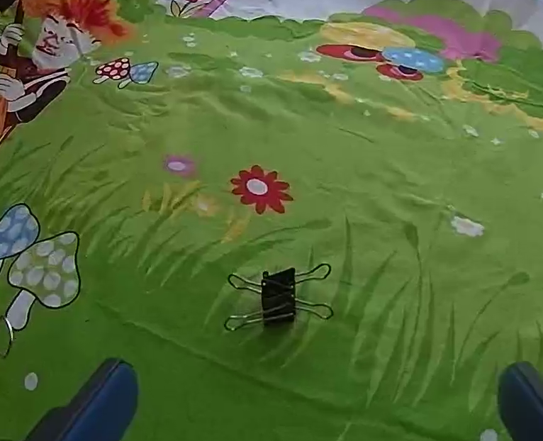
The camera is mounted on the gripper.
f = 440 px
> What's the straight distance from the surface at [34, 341] over to the surface at [130, 331] in meters? Leave out the unit.
0.059
> Work out how far the surface at [488, 315] is from the camera's viewpoint. (in meters) Leave out the unit.
0.208
> How far is the surface at [118, 205] away from the surface at [355, 355] in meters? Leave out the unit.
0.167
> 0.4 m: is the surface at [291, 364] farther than that from the camera?
nope
> What is the Euclidean distance between the surface at [291, 364] and the surface at [209, 349] in meters? Leave out the unit.
0.041
> Quick sanity check: the surface at [130, 331] more than 0.28 m out from the camera?
nope
